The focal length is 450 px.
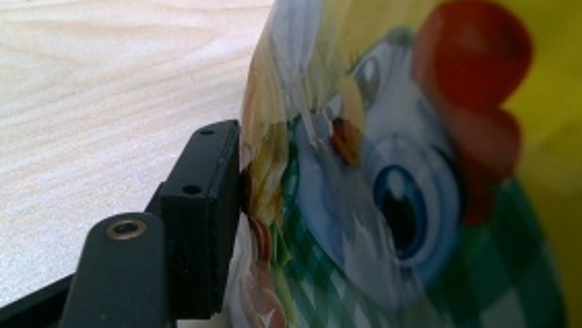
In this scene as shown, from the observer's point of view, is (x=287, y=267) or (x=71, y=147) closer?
(x=287, y=267)

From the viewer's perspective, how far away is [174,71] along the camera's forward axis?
0.540 ft

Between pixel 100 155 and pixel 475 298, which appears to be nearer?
pixel 475 298

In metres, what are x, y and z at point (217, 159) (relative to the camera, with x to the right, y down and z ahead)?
(-0.015, -0.001, 0.090)

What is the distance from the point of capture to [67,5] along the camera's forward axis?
6.58 inches

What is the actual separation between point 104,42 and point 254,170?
0.339 feet

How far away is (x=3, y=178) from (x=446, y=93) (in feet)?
0.392

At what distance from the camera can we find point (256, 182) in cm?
9.0

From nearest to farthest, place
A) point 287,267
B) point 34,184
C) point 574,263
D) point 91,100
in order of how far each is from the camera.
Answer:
point 574,263
point 287,267
point 34,184
point 91,100

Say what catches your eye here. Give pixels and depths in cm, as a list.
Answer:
- pouch (477, 168): 4.3 cm

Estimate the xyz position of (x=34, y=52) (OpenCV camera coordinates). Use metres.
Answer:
(-0.085, -0.037, 0.149)

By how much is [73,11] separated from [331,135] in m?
0.145

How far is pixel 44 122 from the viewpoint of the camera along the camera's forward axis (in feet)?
0.439

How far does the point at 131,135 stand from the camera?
0.141 metres

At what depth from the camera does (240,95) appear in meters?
0.167

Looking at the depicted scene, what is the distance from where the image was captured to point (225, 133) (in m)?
0.102

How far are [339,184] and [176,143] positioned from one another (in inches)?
3.70

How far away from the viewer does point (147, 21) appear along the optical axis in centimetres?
17.6
